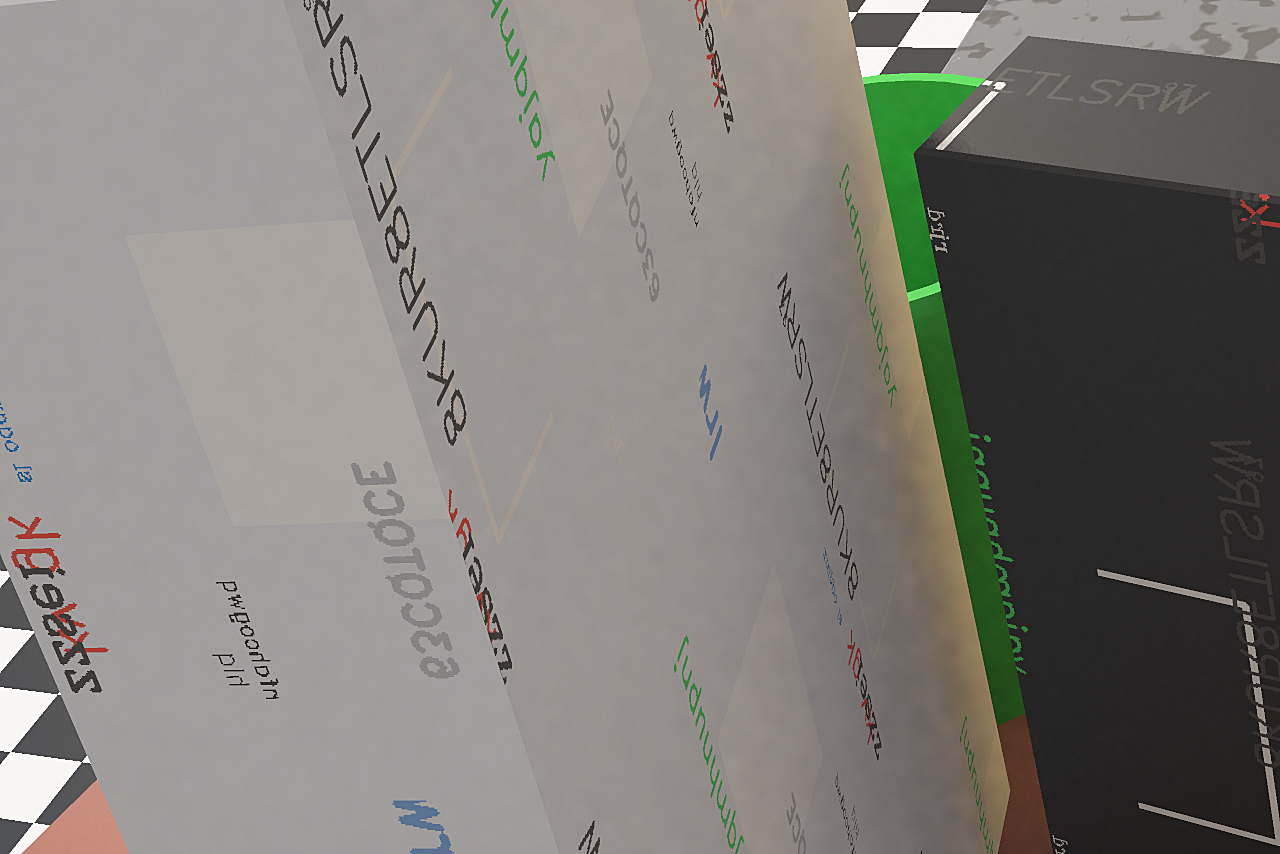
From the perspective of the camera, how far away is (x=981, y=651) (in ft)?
1.974

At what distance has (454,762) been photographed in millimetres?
349

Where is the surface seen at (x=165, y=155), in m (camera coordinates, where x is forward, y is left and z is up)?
(0.306, 0.048, 0.028)

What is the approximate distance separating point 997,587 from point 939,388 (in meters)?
0.055

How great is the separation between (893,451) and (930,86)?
117 mm

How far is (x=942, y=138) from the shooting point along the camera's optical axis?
0.466m

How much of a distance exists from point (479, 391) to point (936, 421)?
0.778ft

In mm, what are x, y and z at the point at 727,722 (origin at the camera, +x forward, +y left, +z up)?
(420, -12, -41)

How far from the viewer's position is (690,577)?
0.406 meters

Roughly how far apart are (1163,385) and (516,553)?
154 mm

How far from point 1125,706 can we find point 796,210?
11.0 centimetres

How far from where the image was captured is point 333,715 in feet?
1.145

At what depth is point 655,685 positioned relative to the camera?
0.390 metres

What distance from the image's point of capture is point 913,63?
240.4cm

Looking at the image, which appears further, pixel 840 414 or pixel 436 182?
pixel 840 414

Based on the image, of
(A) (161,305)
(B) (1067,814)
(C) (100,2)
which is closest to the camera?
(C) (100,2)

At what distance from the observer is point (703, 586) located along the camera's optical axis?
1.351ft

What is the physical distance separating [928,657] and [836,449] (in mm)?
69

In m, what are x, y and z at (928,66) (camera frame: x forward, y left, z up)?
(2.394, -0.229, 0.286)

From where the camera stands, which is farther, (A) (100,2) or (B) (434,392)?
(B) (434,392)

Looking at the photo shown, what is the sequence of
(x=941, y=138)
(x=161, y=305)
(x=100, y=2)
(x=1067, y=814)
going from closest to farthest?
(x=100, y=2), (x=161, y=305), (x=941, y=138), (x=1067, y=814)

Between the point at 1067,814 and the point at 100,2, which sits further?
the point at 1067,814

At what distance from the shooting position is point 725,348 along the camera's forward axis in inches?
16.79
